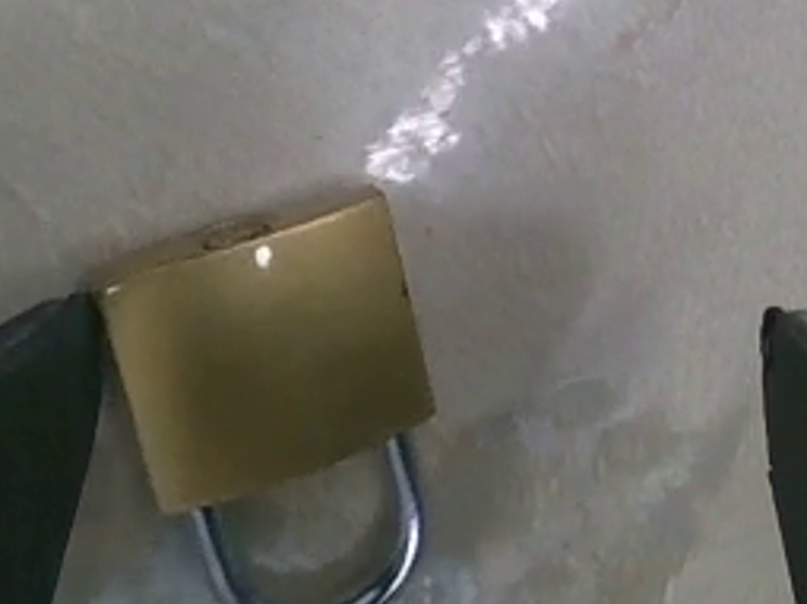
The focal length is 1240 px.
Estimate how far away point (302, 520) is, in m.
0.165
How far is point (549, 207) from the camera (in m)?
0.175
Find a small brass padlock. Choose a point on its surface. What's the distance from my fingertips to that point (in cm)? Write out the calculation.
Where the fingertips would meet: pixel (426, 337), depth ≈ 14.8 cm
Small brass padlock: pixel (270, 346), depth ≈ 14.6 cm
Forward = object depth − fingertip depth = 14.6 − 14.8 = -0.2 cm
Right of the fingertips ≈ -1.8 cm
Down from the fingertips ≈ 0.1 cm
Straight-line distance = √(forward² + right² + down²) = √((-0.2)² + (-1.8)² + 0.1²) = 1.8 cm
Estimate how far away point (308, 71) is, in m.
0.160
